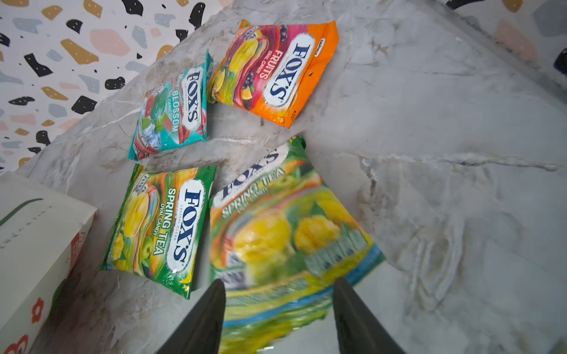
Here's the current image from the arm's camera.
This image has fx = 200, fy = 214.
### With the wrist camera held in place, toward which side should the green packet at (158, 225) be moved to centre it horizontally in the image?
A: right
B: left
A: right

### Does a forward move of 28 cm take the gripper's fingertips past the green packet at (158, 225)?
A: Yes
B: No
A: Yes

### Which side of the teal packet at (172, 119) are the jaws on in the picture, left or right?
A: left
B: right
B: right

### Where is the green packet at (158, 225) vertically in the frame compared to the teal packet at (172, 119), up or down?
A: down
B: up
A: down

